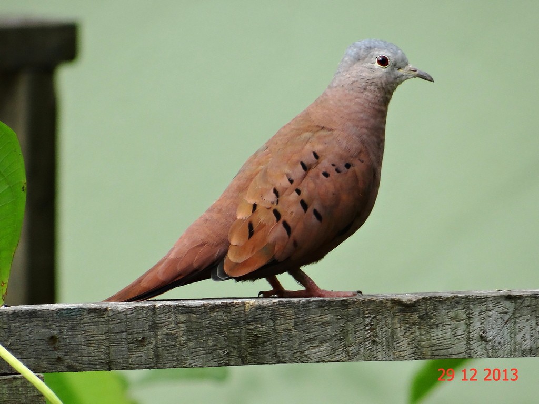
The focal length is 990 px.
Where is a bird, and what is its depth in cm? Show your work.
Location: (293, 187)
Opposite edges: (139, 300), (411, 66)
Size in the image = √((411 - 139)² + (300 - 66)²) = 359 px
Actual size ≈ 15.5 cm
Distance from the camera = focal length × actual size / size in the image = 990 × 15.5 / 359 = 42.7 cm
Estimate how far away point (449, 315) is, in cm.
37.3
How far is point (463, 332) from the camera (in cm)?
37.4
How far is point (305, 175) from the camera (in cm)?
42.4
